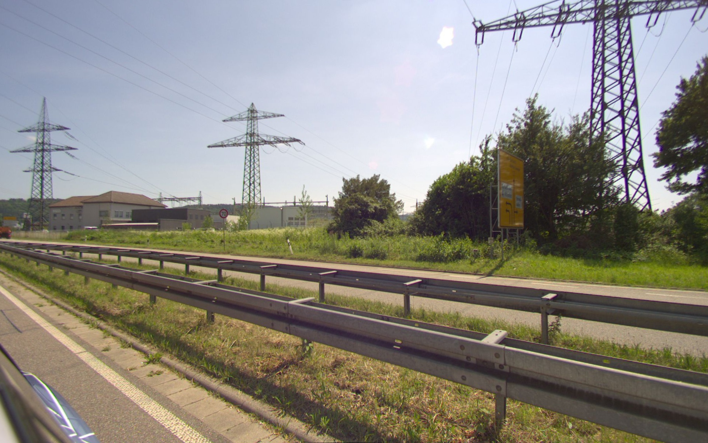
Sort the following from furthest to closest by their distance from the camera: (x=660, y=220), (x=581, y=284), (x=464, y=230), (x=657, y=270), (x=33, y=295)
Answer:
(x=464, y=230)
(x=660, y=220)
(x=657, y=270)
(x=581, y=284)
(x=33, y=295)

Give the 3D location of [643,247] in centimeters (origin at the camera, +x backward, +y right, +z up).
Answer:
(-1845, 1480, -132)

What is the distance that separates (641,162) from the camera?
980 inches

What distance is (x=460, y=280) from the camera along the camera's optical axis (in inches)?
509

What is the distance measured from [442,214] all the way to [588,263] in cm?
1134

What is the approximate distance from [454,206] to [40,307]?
23390 millimetres

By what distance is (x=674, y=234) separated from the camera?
18109mm

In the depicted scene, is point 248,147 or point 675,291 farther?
point 248,147

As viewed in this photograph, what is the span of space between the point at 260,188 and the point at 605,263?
2277 inches

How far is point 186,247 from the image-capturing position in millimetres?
34861

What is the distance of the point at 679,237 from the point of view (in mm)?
17560

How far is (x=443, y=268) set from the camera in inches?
634

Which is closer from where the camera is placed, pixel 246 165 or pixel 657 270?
pixel 657 270

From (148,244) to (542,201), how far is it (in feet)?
120

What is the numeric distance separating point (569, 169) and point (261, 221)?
3490cm

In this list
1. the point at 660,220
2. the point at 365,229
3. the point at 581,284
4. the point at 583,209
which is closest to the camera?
the point at 581,284

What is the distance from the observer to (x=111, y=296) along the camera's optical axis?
7360 millimetres

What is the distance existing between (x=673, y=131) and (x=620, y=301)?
721 inches

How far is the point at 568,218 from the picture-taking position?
2289 centimetres

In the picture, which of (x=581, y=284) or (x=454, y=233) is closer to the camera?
(x=581, y=284)

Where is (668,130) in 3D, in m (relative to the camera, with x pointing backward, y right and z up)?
(-20.87, 18.16, 4.95)

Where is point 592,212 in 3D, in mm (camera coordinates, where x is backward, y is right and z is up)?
(-21256, 14099, 436)

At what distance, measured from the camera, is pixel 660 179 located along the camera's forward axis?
24.3m
